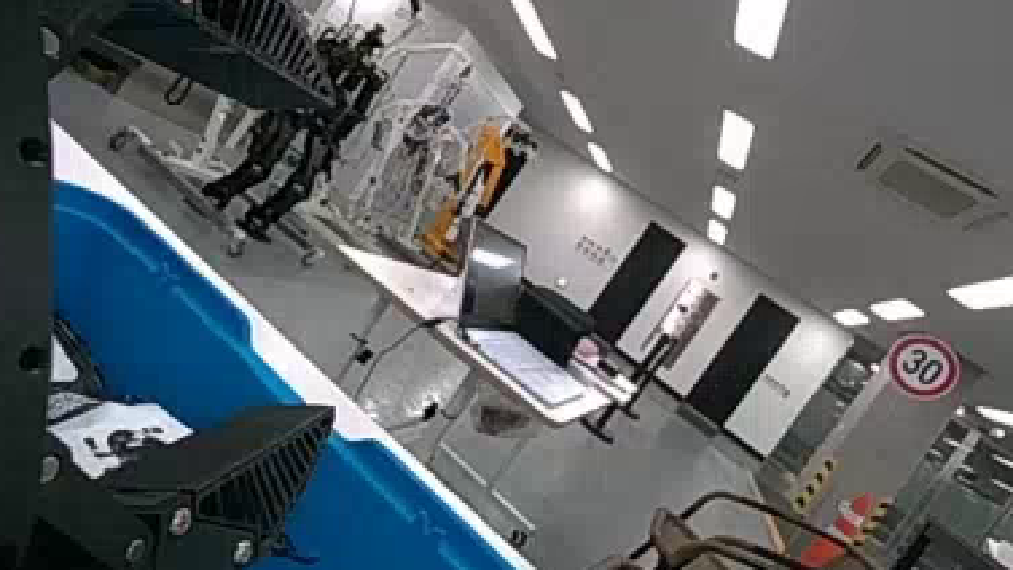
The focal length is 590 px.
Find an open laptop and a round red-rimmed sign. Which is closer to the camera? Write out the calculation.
Open laptop: at (495, 280), depth ≈ 132.8 cm
Round red-rimmed sign: at (925, 367), depth ≈ 416.5 cm
Comparison: 132.8 < 416.5
Closer to the camera: open laptop
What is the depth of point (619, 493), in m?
3.464
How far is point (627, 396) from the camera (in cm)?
170.4
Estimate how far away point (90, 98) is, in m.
3.569
